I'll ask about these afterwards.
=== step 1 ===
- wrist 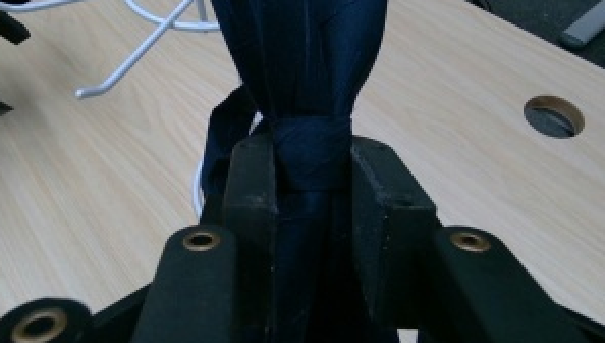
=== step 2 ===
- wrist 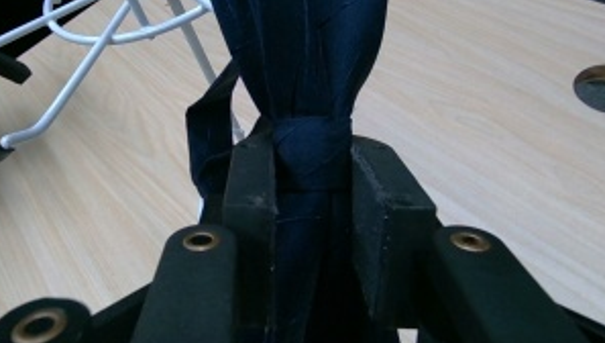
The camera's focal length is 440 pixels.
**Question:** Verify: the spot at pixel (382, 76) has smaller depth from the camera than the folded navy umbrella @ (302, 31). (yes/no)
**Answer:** no

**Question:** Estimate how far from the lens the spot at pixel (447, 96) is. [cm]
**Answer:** roughly 36 cm

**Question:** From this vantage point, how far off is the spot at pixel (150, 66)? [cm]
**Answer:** roughly 46 cm

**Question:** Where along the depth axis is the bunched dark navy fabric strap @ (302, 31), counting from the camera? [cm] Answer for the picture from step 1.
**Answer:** roughly 9 cm

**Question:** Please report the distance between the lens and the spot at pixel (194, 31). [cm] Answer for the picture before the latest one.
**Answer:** roughly 48 cm

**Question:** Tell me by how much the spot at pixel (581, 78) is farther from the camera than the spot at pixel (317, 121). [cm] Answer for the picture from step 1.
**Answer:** roughly 33 cm

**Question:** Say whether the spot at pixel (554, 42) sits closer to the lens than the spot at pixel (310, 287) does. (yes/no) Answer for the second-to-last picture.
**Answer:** no

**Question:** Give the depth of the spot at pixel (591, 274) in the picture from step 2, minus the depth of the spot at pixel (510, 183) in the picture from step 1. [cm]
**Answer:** -10 cm

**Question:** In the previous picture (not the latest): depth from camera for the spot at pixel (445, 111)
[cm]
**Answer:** roughly 41 cm

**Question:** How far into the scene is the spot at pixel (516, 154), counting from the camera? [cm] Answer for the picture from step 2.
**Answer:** roughly 32 cm

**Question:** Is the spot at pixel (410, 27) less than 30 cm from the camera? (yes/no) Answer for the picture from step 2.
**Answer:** no

